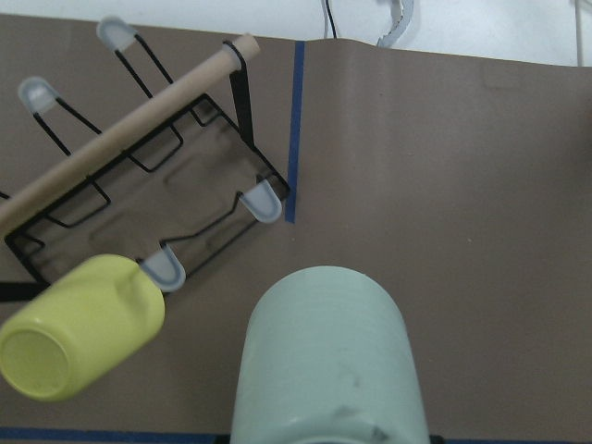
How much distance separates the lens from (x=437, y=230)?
438 millimetres

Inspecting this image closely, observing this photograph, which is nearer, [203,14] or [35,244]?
[35,244]

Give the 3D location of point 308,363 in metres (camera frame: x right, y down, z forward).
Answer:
(0.004, 0.040, 0.125)

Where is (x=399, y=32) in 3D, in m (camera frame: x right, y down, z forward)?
(0.134, -0.250, 0.561)

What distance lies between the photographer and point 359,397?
11.3cm

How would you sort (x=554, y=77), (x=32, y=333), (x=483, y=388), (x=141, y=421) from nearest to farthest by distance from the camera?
(x=32, y=333), (x=141, y=421), (x=483, y=388), (x=554, y=77)

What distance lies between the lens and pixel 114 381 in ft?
1.281

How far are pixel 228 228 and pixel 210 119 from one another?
11.1cm

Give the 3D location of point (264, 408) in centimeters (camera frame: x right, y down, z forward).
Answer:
(-0.9, 4.9, 11.5)

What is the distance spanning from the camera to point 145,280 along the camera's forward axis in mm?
306

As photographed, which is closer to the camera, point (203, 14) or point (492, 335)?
point (492, 335)

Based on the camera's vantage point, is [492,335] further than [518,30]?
No

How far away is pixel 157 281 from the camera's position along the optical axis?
25.4 centimetres

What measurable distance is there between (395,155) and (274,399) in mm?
365

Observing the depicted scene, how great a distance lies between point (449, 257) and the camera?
436 millimetres

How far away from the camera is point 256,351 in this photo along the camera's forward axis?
0.144 meters

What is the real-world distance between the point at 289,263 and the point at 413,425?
309 millimetres

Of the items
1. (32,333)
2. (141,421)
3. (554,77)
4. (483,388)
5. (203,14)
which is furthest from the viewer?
(203,14)

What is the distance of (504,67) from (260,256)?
0.335 meters

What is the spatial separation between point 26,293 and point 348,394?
32.1 cm

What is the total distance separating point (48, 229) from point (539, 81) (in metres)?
0.529

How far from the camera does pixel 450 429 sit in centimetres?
41.3

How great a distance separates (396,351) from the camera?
0.140m
